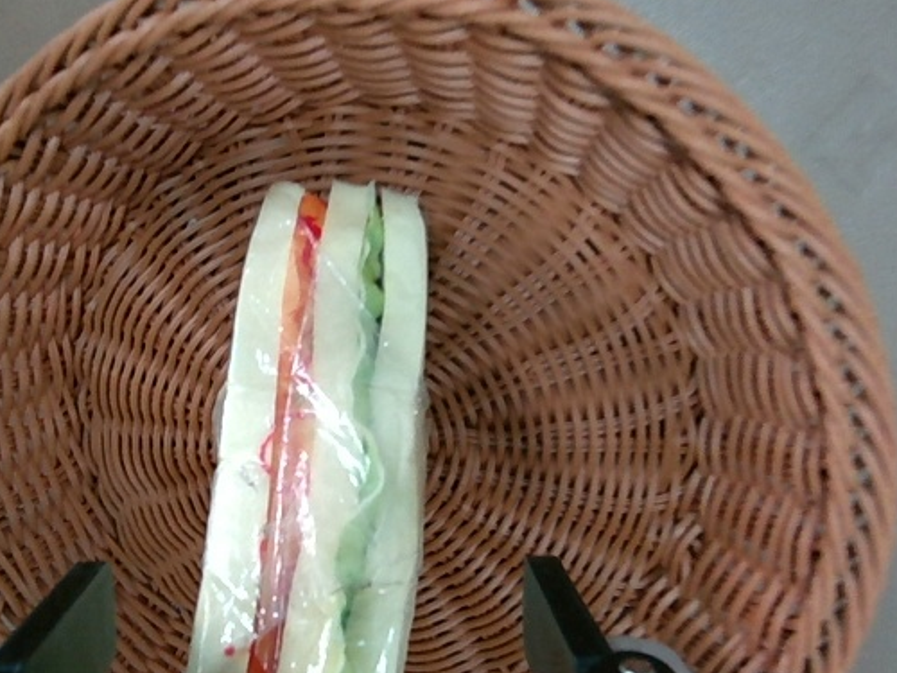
**If this photo were rotated 360 degrees, which side would the reddish-brown wicker basket at [630, 323] be on, right or left?**
right

**Is a small leftward camera yaw a good way to centre the reddish-brown wicker basket at [630, 323]?**
no

